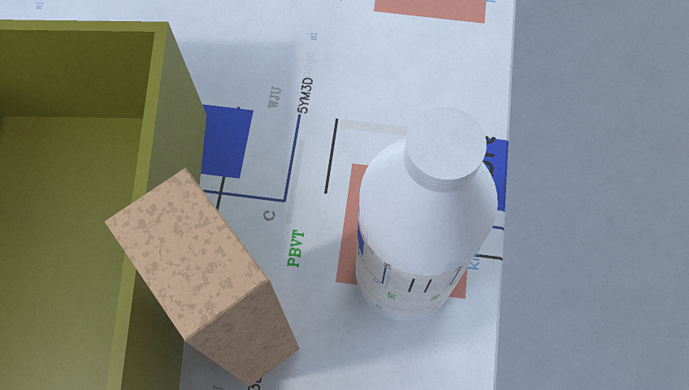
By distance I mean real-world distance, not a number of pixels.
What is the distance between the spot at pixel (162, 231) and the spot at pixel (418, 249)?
around 4.2 inches
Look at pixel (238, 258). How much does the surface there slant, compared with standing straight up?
around 90 degrees
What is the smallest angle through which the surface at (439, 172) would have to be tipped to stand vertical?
around 90 degrees
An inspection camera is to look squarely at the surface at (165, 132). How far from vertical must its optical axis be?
around 90 degrees
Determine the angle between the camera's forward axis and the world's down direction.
around 21 degrees
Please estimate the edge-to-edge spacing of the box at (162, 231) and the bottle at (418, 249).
around 2.0 inches
